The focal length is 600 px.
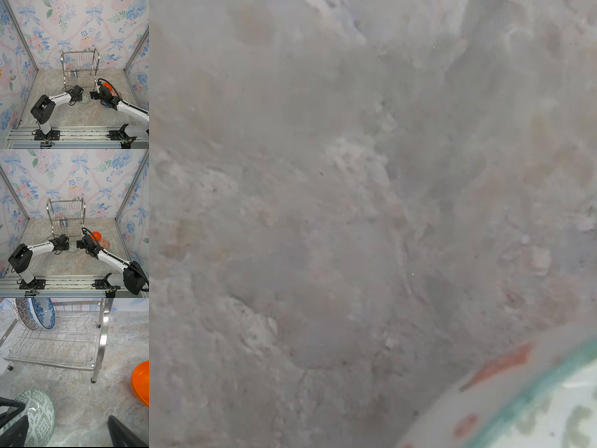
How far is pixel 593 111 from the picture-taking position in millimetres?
161

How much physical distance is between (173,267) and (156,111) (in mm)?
30

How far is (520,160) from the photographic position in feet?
0.500

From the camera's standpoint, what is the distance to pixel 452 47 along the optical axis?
0.146m

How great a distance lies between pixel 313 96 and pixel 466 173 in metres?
0.041

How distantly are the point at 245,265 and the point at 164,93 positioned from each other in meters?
0.037

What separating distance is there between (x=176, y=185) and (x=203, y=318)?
26 mm

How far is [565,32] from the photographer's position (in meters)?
0.158

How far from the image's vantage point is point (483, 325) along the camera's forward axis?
14.7 cm

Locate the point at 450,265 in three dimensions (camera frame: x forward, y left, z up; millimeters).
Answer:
(144, -18, -10)

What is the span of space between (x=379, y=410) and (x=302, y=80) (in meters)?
0.071

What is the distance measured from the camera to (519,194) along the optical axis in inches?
5.98

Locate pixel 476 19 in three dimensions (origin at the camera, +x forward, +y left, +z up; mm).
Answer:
(149, -24, 45)

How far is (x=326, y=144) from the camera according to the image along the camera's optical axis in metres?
0.134

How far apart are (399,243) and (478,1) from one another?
0.058m

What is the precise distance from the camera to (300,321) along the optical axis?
5.13 inches

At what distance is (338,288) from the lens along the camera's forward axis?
0.134 metres

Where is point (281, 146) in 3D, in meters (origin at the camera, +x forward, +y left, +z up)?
(0.130, 0.020, 0.015)
